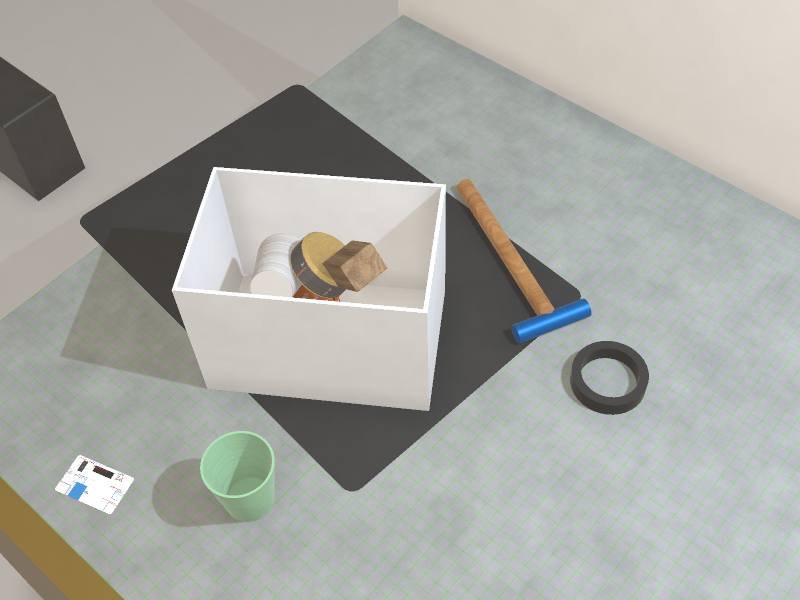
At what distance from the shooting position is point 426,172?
155.1cm

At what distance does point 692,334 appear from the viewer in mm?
1352

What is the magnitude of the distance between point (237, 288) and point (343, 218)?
8.30 inches

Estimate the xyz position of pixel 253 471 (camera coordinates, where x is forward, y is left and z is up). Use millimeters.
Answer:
(1231, 183, -214)

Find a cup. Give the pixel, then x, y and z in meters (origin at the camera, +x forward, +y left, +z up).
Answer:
[240,474], at (1.232, 0.200, -0.218)

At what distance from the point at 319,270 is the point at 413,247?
0.168m

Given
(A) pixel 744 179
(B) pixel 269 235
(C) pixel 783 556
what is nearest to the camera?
(C) pixel 783 556

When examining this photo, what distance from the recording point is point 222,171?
1263 mm

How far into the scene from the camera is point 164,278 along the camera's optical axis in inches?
56.70

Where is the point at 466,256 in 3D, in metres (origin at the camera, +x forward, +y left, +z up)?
(1.446, -0.098, 0.064)

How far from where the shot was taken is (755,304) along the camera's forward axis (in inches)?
54.27

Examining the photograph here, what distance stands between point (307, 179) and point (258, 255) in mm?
118

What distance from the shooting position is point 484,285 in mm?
1413

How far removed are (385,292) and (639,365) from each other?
0.367 meters

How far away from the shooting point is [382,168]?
1.558 meters

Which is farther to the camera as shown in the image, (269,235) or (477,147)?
(477,147)

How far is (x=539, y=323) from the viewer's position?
4.394ft

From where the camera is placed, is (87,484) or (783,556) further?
(87,484)
